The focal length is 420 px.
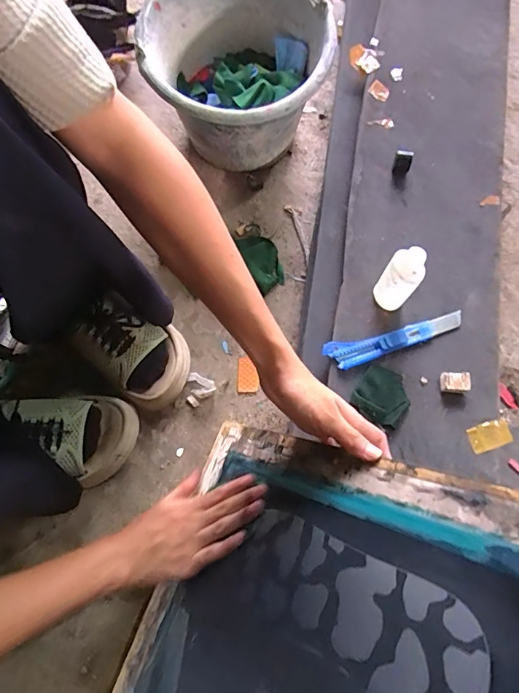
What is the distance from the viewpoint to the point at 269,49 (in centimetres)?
61.7

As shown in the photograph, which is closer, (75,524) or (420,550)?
(420,550)

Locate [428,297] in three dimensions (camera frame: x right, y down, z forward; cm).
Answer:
(20.3, -5.8, 50.8)

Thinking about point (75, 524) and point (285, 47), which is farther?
point (285, 47)

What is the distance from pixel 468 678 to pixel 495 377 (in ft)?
1.041

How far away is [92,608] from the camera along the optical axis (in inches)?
18.10

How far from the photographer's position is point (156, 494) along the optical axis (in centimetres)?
50.2

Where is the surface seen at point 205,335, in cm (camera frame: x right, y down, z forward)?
(-7.1, -1.4, 56.2)

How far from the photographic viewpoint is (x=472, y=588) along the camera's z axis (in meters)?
0.255

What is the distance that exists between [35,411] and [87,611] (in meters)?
0.225

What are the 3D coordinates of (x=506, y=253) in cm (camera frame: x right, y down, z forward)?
(35.0, -13.1, 59.6)

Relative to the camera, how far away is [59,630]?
0.453m

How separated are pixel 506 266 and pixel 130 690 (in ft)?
2.204

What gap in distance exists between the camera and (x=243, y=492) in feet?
1.363

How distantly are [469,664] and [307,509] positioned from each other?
0.506 feet

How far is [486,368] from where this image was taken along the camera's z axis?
0.477m

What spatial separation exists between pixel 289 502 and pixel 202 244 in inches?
9.33

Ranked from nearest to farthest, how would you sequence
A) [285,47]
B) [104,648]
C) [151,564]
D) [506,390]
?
[151,564], [104,648], [506,390], [285,47]

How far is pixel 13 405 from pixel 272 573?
0.331m

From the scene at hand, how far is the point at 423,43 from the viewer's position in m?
0.635

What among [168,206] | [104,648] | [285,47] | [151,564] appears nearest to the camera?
[168,206]

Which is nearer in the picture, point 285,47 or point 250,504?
point 250,504

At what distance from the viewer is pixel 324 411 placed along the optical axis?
1.124ft
